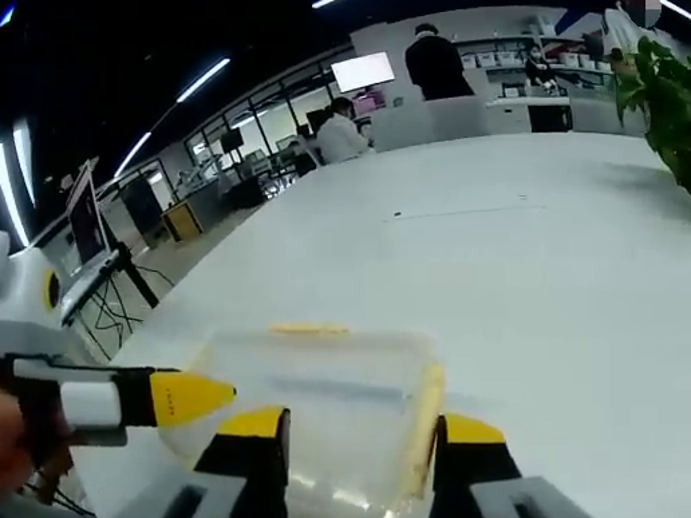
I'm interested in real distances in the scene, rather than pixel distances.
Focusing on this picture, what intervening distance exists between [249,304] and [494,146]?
2.455 feet

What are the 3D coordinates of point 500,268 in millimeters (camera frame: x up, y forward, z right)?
(-8, 266, 162)

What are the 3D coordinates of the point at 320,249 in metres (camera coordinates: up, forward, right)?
(0.015, 0.449, -0.039)

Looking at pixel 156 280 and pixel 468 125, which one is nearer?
pixel 468 125

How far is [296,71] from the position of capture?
15.159 feet

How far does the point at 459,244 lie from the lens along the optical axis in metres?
0.33

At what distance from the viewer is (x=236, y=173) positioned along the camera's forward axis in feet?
16.27

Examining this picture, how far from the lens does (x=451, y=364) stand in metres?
0.20

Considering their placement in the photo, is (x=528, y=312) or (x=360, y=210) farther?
(x=360, y=210)

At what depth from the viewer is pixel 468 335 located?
213 millimetres

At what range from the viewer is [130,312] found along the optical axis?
8.487 ft

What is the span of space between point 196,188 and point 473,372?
213.62 inches

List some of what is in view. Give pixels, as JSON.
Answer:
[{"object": "yellow latch", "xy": [427, 398]}, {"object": "container", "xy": [308, 411]}]

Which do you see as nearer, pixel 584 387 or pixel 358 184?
pixel 584 387

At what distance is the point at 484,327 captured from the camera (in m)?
0.21

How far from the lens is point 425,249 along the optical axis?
13.68 inches

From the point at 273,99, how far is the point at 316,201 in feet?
18.14

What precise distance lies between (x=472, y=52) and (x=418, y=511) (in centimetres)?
485.2
